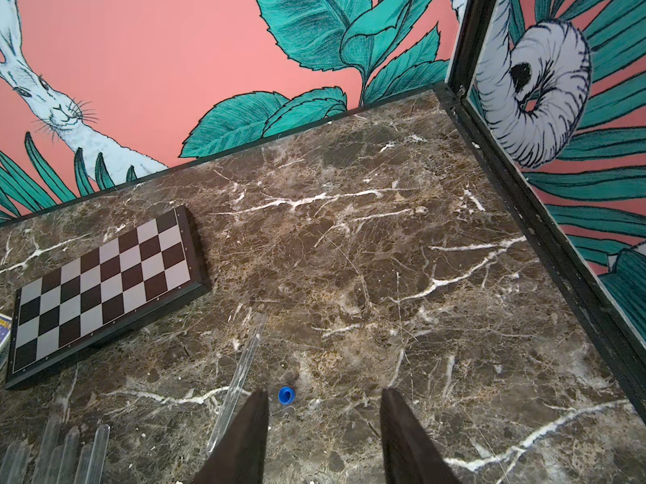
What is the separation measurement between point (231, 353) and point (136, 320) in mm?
138

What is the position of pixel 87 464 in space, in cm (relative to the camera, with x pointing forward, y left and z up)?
(31.2, 28.2, -24.7)

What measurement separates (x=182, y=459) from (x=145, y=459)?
47 millimetres

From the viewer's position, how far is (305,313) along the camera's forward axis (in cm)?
35.4

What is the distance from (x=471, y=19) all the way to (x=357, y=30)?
0.605 ft

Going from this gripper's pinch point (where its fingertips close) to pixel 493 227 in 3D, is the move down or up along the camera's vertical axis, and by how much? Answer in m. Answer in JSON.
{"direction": "up", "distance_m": 0.070}

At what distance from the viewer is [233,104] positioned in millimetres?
485

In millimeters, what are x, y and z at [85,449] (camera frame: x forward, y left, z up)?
(320, 290, -236)

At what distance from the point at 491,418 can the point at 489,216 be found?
0.751 feet

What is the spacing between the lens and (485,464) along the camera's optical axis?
261 mm

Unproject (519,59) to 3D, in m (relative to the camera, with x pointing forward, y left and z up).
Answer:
(0.406, -0.286, 0.249)

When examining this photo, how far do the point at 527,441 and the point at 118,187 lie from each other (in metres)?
0.703

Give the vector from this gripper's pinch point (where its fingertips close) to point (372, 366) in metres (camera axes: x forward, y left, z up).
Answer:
(0.220, -0.059, -0.083)

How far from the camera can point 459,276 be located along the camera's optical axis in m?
0.344

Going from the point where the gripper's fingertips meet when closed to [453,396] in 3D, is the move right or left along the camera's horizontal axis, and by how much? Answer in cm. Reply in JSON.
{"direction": "right", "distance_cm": 14.0}

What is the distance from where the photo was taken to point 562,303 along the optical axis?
0.312 m

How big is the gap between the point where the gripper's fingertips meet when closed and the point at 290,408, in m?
0.251

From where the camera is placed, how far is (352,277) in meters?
0.366

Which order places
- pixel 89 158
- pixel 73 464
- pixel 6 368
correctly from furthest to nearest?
pixel 89 158
pixel 6 368
pixel 73 464

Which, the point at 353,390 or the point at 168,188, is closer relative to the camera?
the point at 353,390

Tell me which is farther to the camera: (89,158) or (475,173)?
(89,158)

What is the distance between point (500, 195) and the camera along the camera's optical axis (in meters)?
0.386

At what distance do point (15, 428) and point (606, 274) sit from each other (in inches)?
31.05

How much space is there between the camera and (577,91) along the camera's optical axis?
33.4cm

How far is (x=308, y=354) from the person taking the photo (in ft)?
1.084

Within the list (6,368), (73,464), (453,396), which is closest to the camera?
(453,396)

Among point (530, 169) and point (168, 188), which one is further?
point (168, 188)
